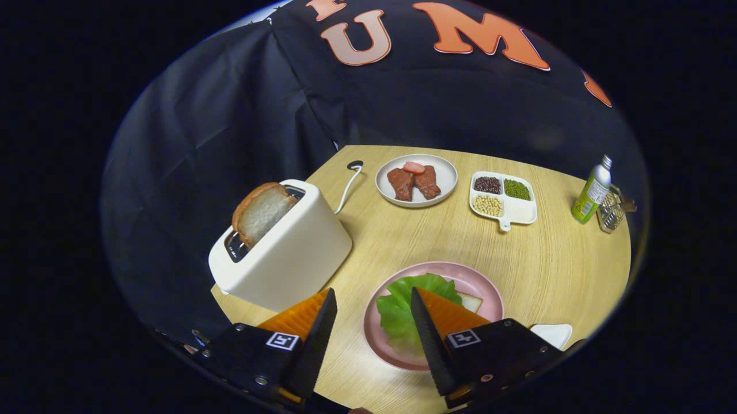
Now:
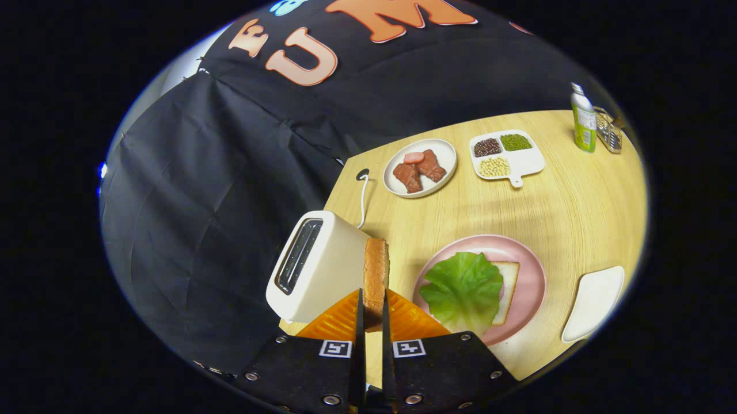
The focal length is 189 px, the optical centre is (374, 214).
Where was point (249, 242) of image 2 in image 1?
[213, 193]
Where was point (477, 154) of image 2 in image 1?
[476, 187]
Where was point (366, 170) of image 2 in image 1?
[360, 162]
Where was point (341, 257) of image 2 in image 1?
[308, 241]
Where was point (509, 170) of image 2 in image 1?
[501, 213]
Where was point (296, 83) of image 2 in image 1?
[336, 58]
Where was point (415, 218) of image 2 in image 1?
[394, 225]
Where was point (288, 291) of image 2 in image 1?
[236, 257]
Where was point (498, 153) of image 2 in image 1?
[496, 194]
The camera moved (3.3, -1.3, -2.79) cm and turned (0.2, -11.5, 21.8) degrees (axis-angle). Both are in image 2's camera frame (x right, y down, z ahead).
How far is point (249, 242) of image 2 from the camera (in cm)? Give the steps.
Same point in image 1: (213, 193)
Lens distortion: too large to triangulate
Estimated depth ~ 79.1 cm
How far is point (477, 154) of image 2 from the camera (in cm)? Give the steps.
Same point in image 1: (476, 187)
Lens distortion: too large to triangulate
Estimated depth ~ 37.8 cm
